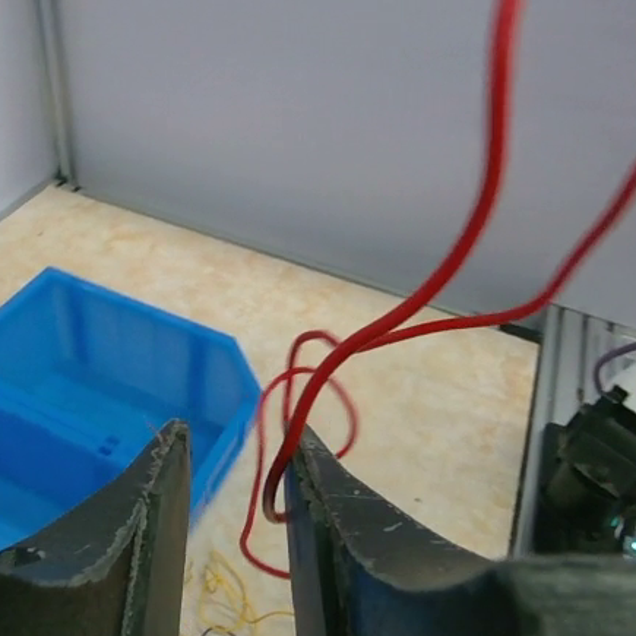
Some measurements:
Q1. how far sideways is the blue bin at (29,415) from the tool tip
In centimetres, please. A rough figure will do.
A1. Just about 16 cm to the left.

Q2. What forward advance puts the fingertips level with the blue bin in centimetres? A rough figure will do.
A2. 19 cm along the approach axis.

